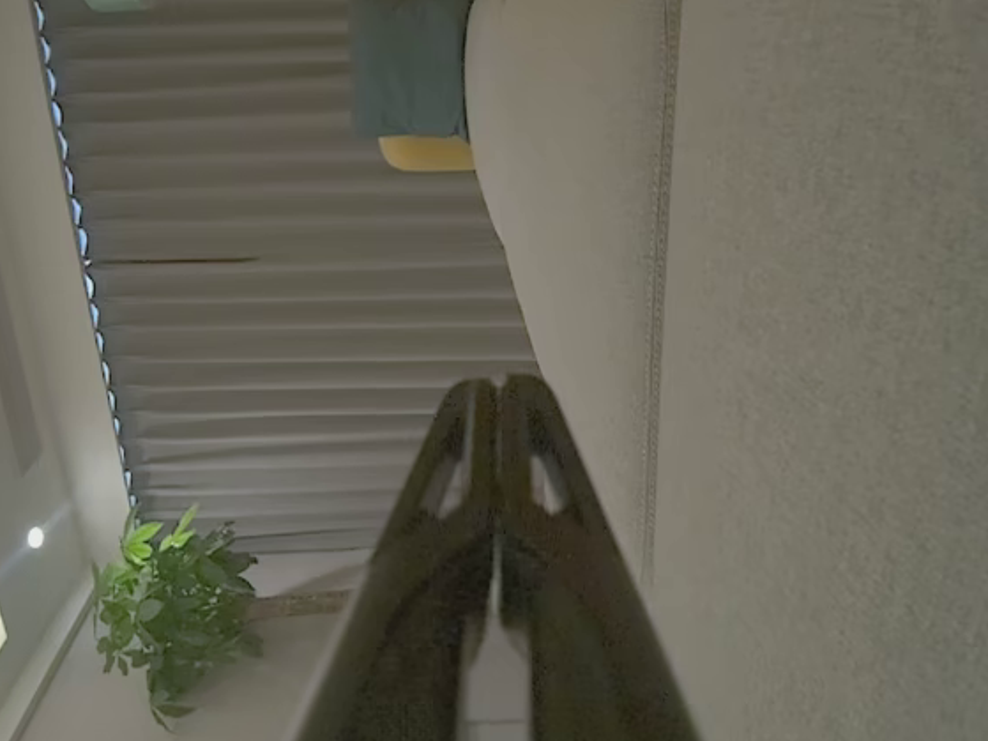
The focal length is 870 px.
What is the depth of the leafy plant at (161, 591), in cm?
362.4
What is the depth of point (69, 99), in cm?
370.0
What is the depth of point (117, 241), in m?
3.926
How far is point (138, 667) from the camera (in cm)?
345.5
